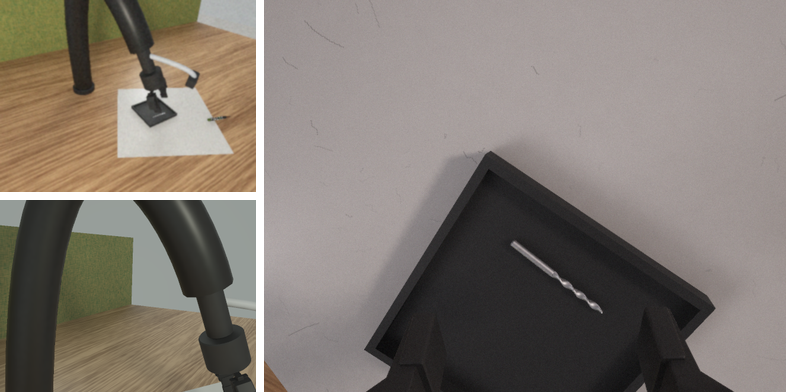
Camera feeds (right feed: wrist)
Which of these is closer to the viewer: point (x=691, y=294) or point (x=401, y=321)?
point (x=691, y=294)
Is the tray at (x=527, y=306) less than 100 millimeters out from the lens?
no
I want to know how far point (x=587, y=53) is from the camera.
151 millimeters
how far the tray at (x=527, y=306) from point (x=383, y=285)
74 millimeters
Judging by depth only, is point (x=383, y=285) nearer to the viewer than point (x=670, y=105)?
no
Please tell me the depth of point (x=735, y=225) as seen from the camera.
161 millimeters
How far does the camera sit from point (x=385, y=107)?
167 millimeters
